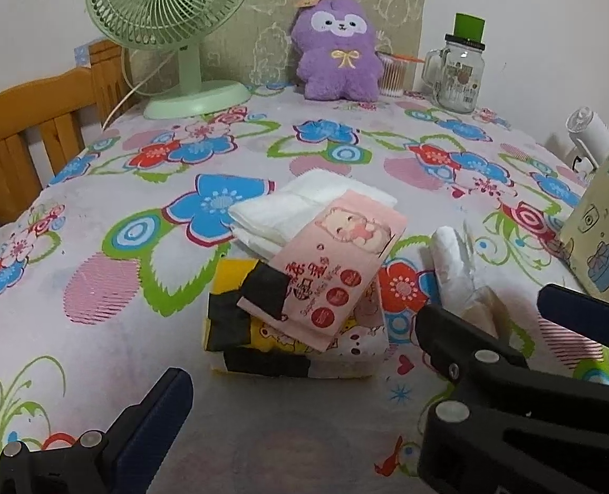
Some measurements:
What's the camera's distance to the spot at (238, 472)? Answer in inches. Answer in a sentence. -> Looking through the camera, the spot at (238, 472) is about 3.8 in away.
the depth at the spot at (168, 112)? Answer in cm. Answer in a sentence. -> From the lens, the spot at (168, 112) is about 41.1 cm away.
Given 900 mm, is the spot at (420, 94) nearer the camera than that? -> Yes
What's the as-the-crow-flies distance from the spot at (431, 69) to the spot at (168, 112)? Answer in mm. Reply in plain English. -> Straight-line distance, the spot at (431, 69) to the spot at (168, 112): 432 mm.
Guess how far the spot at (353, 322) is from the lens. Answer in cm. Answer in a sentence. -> From where the picture was taken, the spot at (353, 322) is about 12.5 cm away.
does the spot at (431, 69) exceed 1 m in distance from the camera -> No
